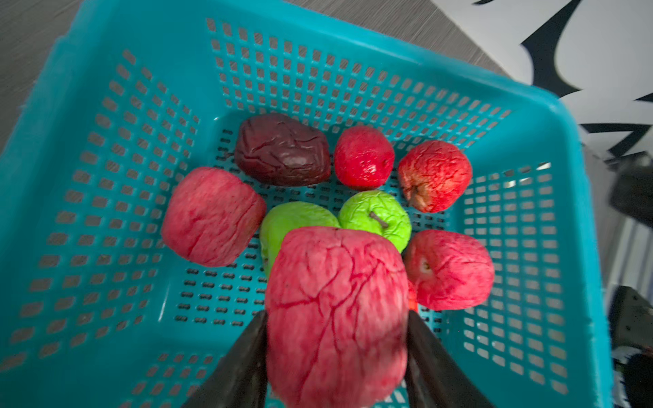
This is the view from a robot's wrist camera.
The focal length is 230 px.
If this photo were rotated 90 degrees counterclockwise, would the teal basket at (x=106, y=177) end up nearer the top or bottom?
Answer: Bottom.
Would tapping the teal basket at (x=106, y=177) from the right move it closer to the middle of the image?
Answer: No.
